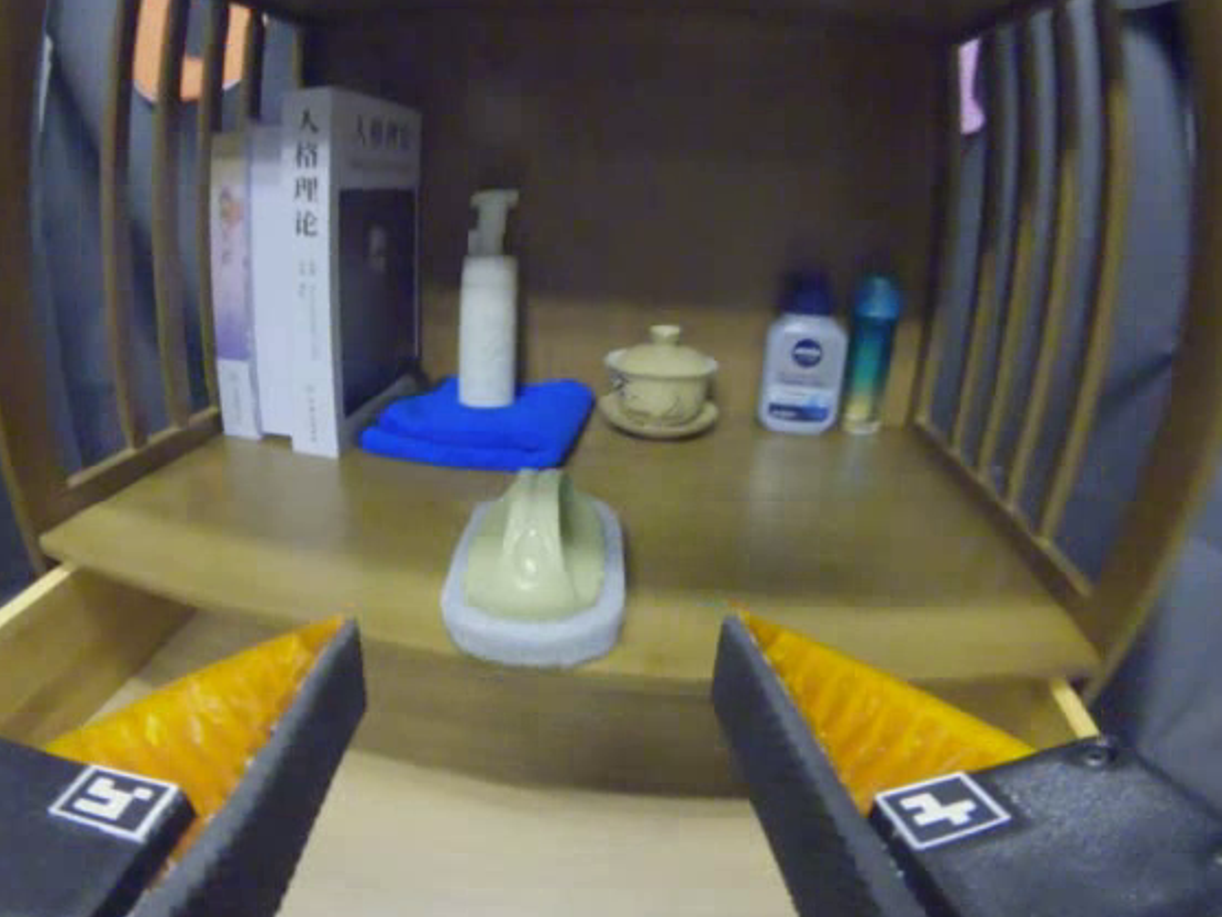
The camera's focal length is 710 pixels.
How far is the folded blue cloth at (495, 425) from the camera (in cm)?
49.8
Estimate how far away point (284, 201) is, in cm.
42.2
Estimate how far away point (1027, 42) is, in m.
0.32
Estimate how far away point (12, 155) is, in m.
0.25
